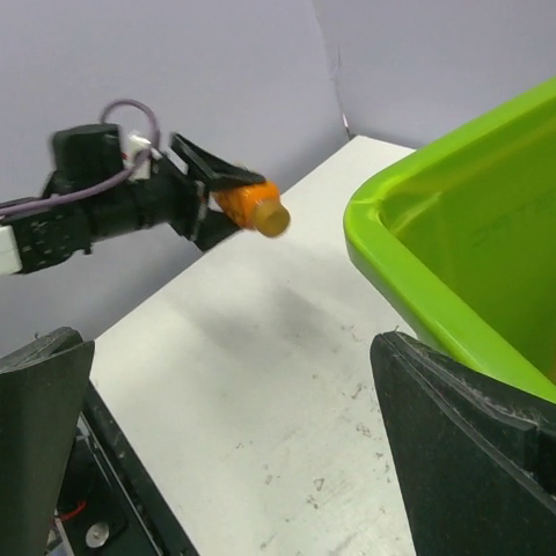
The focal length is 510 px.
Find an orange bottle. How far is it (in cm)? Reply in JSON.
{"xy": [251, 205], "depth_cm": 57.7}
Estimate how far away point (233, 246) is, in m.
0.923
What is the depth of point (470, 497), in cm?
8.8
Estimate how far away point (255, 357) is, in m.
0.715
